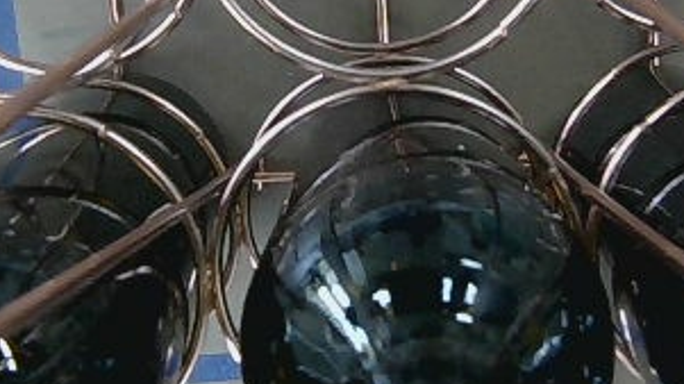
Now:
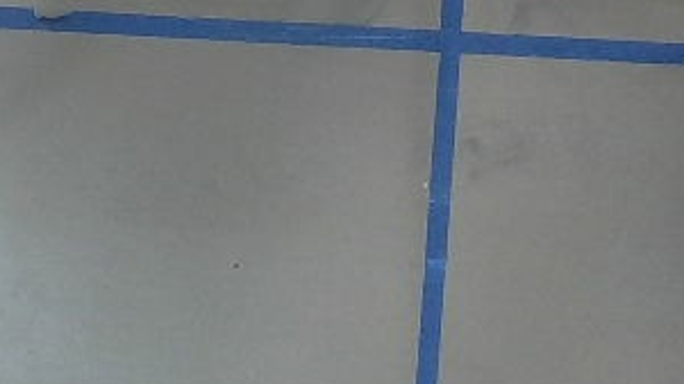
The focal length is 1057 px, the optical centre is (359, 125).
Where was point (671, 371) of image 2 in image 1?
out of view
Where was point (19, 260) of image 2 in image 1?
out of view
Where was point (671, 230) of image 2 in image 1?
out of view
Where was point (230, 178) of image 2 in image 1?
out of view
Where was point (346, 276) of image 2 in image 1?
out of view
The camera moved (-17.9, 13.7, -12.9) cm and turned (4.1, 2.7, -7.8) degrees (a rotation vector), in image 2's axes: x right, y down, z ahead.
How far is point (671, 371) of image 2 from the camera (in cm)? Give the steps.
Same point in image 1: out of view, so can't triangulate
Depth by eye ≈ 50.1 cm
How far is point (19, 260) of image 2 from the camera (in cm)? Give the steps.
Same point in image 1: out of view, so can't triangulate
Depth by eye ≈ 49.3 cm
